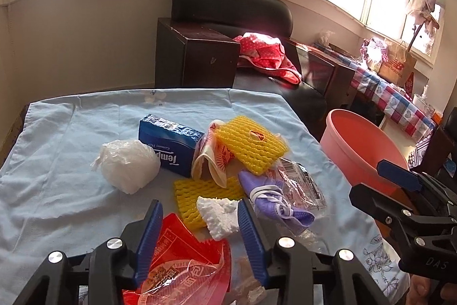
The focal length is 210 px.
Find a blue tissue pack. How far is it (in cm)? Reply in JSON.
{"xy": [169, 145], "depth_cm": 22.9}
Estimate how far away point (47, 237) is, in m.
0.156
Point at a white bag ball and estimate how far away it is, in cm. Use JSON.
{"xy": [127, 165], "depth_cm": 18.8}
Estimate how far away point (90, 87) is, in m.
1.177
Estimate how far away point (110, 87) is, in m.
1.238
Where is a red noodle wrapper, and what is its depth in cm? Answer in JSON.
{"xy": [182, 274], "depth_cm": 13.4}
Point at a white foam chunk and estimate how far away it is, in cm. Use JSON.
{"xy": [220, 216], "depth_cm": 13.6}
